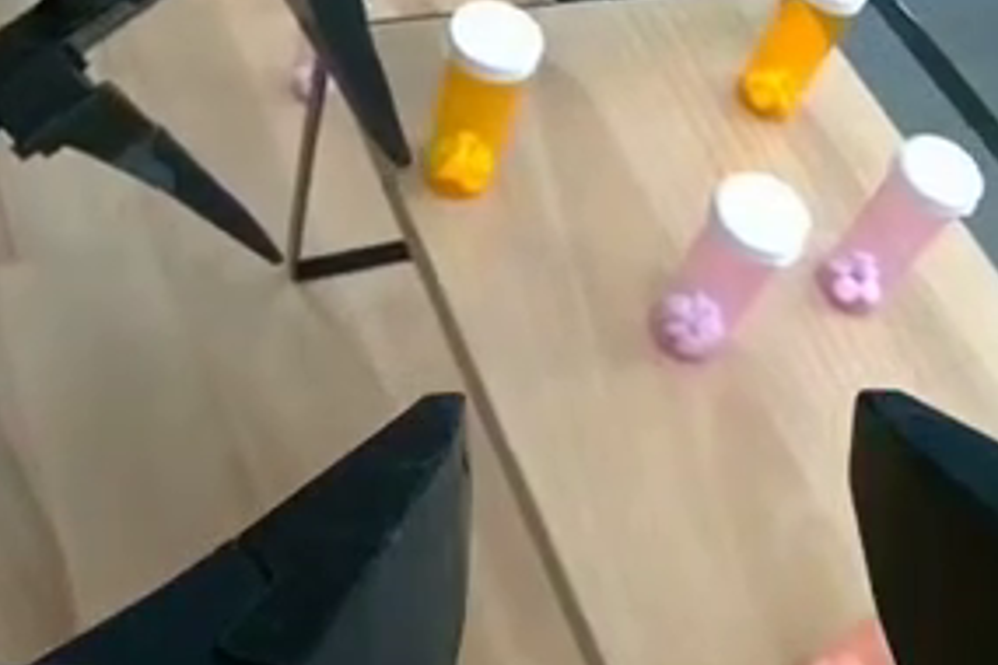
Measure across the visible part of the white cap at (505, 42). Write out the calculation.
Real size ~ 2.7 cm
Edge pixels: (449, 42), (541, 42)
Apparent size = 541 - 449 = 92 px
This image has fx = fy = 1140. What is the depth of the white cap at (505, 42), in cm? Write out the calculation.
Distance from the camera = focal length * real size / apparent size = 1140 * 2.7 / 92 = 33.5 cm
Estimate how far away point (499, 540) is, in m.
0.450
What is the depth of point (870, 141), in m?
0.423
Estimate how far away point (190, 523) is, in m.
0.420
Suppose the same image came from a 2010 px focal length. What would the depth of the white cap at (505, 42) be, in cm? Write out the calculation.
Distance from the camera = focal length * real size / apparent size = 2010 * 2.7 / 92 = 59.0 cm
